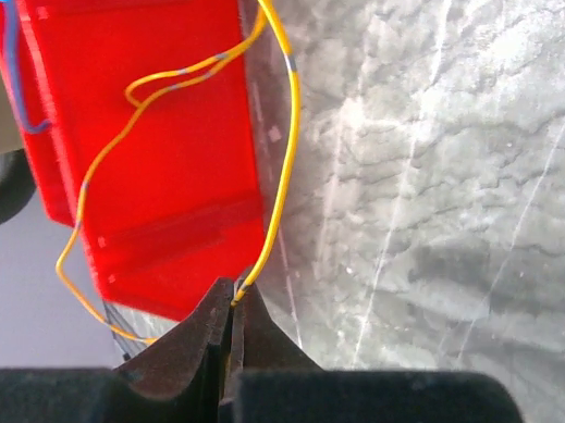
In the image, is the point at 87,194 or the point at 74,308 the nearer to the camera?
the point at 87,194

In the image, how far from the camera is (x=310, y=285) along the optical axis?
199 millimetres

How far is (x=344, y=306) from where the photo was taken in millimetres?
183

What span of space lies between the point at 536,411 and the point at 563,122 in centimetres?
7.5

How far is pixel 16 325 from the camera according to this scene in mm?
646

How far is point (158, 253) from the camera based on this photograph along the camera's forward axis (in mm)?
173

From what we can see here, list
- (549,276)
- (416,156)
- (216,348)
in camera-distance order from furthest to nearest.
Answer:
(416,156), (549,276), (216,348)

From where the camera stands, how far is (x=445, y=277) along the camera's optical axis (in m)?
0.14

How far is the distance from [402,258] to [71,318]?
66.3cm

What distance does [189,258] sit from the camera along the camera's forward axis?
18.2cm

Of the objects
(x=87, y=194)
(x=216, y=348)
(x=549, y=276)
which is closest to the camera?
(x=216, y=348)

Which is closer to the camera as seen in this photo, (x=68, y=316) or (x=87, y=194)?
(x=87, y=194)

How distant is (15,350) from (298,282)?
0.62 meters

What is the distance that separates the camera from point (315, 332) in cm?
20.9

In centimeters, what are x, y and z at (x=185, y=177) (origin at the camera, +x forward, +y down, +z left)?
(17.8, -1.3, 3.7)

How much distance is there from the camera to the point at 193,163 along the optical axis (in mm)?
179

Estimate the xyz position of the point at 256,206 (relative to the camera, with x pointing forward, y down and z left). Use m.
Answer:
(0.200, -0.002, 0.011)

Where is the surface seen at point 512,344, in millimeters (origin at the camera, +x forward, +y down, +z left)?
(125, 35, -60)

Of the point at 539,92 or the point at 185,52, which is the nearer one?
the point at 539,92

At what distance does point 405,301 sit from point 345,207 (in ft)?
0.12

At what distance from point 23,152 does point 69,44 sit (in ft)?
1.64

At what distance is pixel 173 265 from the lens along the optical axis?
0.18 m
